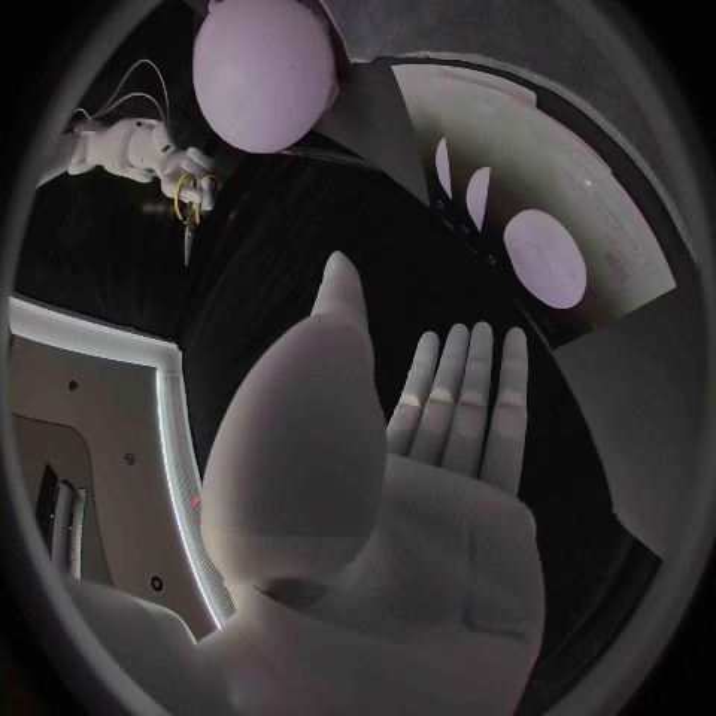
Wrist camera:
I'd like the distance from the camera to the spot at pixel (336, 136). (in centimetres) 35.6 cm.
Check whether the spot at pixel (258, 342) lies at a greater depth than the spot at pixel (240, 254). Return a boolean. False
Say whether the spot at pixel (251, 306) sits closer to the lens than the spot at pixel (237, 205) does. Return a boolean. True
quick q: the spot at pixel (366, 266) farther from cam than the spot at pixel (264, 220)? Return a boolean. False
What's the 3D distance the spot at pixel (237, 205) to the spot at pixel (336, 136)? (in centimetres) 117.9 cm.
